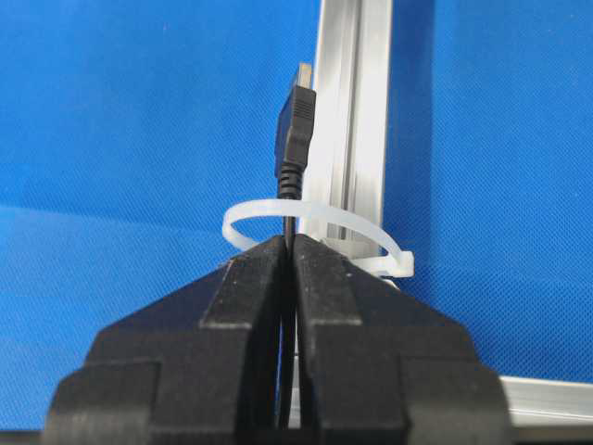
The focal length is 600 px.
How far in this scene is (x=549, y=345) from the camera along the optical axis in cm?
22.0

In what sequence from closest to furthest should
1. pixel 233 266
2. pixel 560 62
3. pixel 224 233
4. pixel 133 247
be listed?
pixel 233 266 < pixel 224 233 < pixel 133 247 < pixel 560 62

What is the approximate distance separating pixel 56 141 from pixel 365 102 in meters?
0.13

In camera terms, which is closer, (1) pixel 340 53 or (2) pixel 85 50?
(1) pixel 340 53

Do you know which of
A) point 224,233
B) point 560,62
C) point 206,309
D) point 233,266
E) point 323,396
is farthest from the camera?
point 560,62

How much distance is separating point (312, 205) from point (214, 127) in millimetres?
113

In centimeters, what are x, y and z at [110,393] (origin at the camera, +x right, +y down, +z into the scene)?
(-2.0, 1.8, 6.7)

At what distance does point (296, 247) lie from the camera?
0.14 m

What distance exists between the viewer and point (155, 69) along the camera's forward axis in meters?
0.27

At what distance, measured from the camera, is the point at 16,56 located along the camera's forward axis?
27.8cm

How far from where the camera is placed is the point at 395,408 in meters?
0.07

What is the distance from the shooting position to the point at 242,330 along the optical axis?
80mm

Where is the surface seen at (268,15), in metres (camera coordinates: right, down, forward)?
(-0.012, -0.102, 0.285)

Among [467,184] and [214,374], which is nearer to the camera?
[214,374]

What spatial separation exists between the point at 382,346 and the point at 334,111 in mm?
166

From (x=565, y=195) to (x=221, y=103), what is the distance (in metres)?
0.15

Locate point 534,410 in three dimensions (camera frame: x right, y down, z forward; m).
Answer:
(0.075, 0.056, 0.188)

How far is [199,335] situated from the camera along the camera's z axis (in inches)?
3.09

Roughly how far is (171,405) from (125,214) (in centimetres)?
18.9

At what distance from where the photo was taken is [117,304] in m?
0.23

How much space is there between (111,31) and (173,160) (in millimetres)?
78

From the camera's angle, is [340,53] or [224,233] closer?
[224,233]

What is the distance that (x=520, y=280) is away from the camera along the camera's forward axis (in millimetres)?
229
